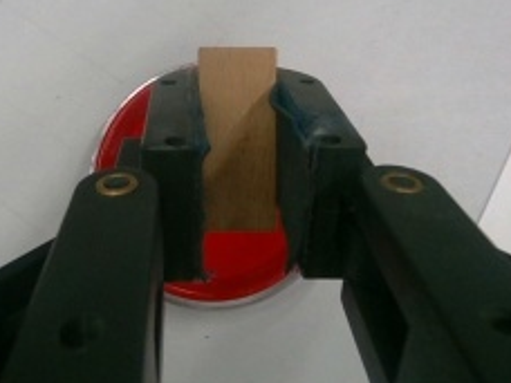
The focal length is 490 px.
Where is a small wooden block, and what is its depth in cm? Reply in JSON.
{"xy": [236, 70], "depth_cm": 10.2}
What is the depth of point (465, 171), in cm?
16.5
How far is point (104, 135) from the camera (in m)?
0.161
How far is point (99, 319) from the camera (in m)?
0.053
